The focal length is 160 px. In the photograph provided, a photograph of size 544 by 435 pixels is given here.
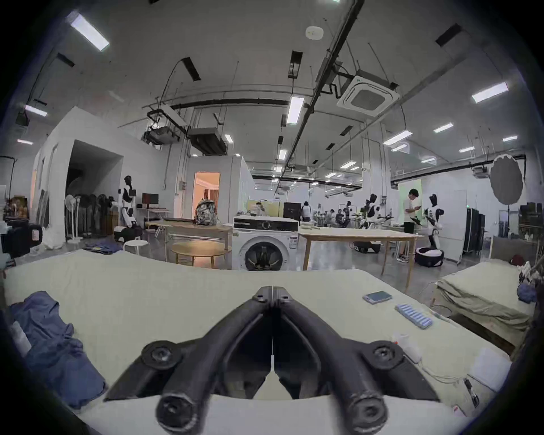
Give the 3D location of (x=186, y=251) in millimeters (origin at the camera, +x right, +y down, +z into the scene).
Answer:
(-936, 371, 1574)

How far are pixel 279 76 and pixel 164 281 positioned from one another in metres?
4.956

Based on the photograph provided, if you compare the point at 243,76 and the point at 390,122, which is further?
the point at 390,122

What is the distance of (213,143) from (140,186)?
3031mm

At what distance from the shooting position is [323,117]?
232.74 inches

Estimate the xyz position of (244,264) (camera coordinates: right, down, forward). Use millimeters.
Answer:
(-251, 436, 1431)

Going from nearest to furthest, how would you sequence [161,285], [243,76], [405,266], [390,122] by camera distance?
[161,285] → [405,266] → [243,76] → [390,122]

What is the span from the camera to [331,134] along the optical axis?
7.358 meters

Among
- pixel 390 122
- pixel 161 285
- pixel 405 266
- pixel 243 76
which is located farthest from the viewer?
pixel 390 122

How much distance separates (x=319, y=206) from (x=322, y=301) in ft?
24.824

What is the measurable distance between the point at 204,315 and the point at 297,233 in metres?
1.092

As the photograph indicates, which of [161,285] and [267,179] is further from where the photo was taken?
[267,179]

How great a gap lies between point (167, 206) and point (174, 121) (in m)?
3.177

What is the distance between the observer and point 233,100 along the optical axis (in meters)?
3.348

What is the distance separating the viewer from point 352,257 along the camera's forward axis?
345.1cm

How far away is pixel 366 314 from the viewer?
46.7 centimetres

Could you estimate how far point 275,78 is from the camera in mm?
3338

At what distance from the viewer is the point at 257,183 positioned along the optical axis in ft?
26.282

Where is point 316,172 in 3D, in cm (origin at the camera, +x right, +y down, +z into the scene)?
(241.6, -243.3, 821.9)

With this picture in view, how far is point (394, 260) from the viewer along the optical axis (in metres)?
2.923

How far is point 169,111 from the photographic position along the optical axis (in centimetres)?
305.9

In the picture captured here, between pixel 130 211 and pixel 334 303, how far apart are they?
13.923ft

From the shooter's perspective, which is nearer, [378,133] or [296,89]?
[296,89]
